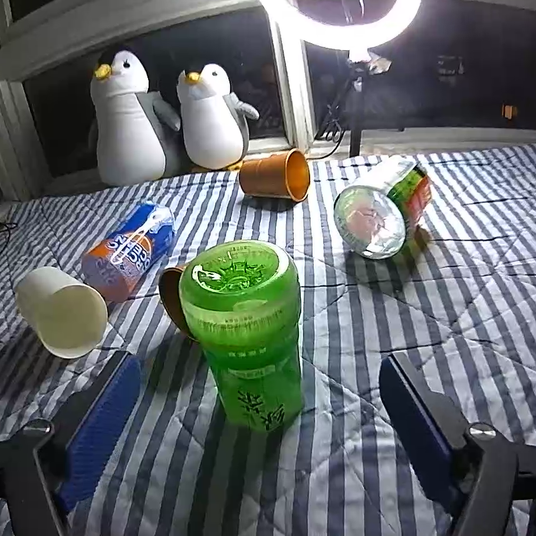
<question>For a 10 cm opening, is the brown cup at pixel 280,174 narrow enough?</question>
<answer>Yes</answer>
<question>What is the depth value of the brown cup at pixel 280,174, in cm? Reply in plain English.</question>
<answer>I'd estimate 47.1 cm.</answer>
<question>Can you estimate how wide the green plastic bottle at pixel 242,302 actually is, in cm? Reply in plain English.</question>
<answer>Maybe 5.4 cm.</answer>
